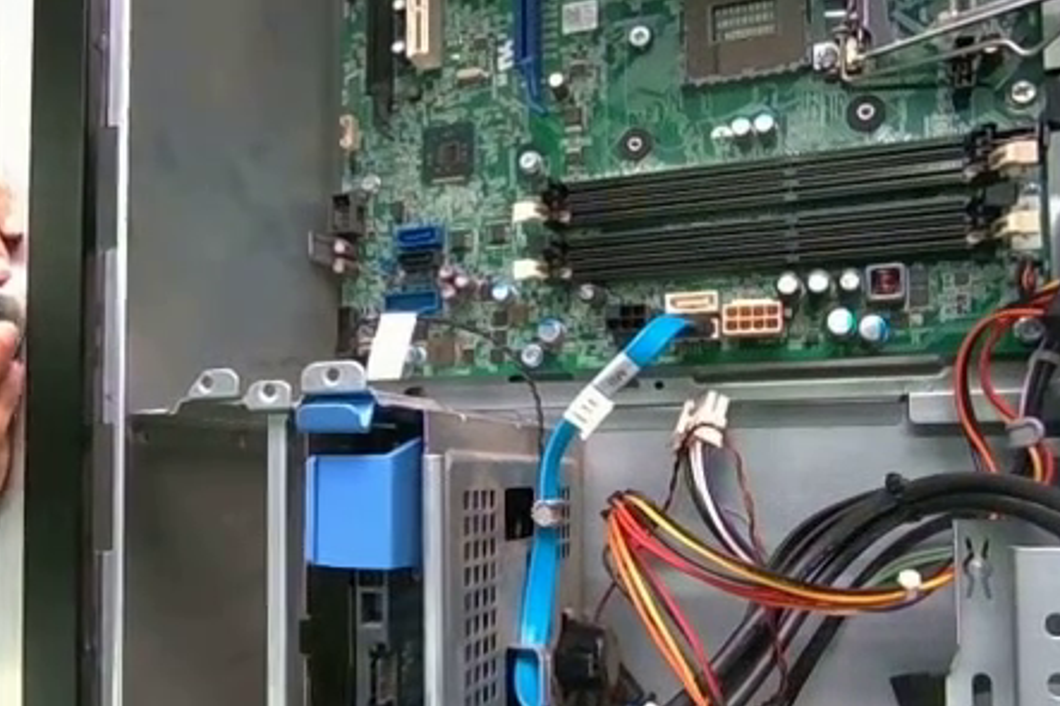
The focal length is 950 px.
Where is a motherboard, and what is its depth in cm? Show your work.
Pixel: (716, 80)
Endpoints: (343, 108), (1042, 108)
Size in pixels = 1042 - 343 = 699 px
Real size: about 24.5 cm
Distance = focal length * real size / size in pixels = 950 * 24.5 / 699 = 33.3 cm
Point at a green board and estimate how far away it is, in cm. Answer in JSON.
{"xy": [616, 29], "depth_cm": 34.2}
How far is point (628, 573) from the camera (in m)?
0.280
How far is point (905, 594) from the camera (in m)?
0.255
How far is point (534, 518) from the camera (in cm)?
28.3
